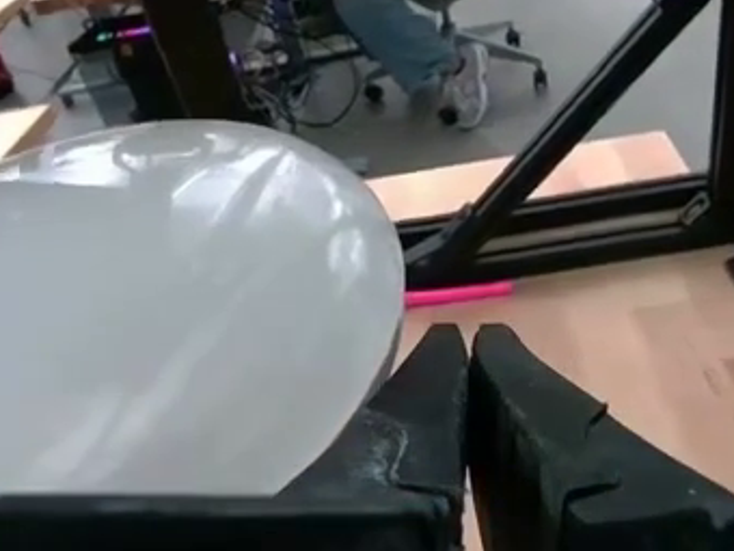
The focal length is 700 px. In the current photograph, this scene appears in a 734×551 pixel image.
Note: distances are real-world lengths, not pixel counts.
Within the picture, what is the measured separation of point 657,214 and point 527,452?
1.688 ft

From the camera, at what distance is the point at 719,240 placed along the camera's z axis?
50.7 centimetres

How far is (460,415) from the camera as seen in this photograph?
0.077 metres

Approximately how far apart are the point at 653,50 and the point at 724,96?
2.35 inches

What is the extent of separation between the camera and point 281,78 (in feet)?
9.174

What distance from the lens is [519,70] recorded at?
2.597 meters

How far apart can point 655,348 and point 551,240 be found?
12.1 cm

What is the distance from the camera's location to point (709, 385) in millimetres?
426

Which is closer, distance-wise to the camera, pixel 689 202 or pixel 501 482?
pixel 501 482

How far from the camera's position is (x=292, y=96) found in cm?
284.7

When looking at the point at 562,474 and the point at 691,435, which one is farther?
the point at 691,435

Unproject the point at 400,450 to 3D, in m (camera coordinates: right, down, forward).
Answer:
(0.003, 0.016, 0.067)

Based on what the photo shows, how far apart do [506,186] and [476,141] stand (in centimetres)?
183.6

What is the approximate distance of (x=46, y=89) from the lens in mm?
3242

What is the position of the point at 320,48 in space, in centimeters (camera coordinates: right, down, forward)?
(-20.3, -101.0, 307.4)

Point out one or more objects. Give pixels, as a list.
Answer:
- lightbulb (55, 361)

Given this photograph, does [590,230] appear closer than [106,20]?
Yes

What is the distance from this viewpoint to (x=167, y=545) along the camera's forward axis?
0.035 m
